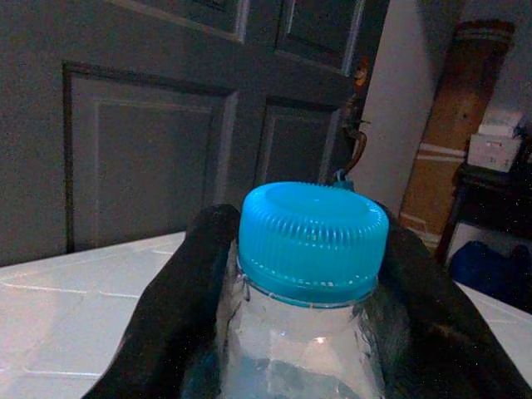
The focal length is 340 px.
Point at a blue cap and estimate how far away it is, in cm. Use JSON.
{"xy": [312, 240], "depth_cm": 6.0}
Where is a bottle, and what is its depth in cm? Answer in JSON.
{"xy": [300, 341], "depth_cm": 6.7}
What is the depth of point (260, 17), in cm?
54.2
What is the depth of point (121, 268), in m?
0.418
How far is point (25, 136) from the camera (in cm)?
37.0
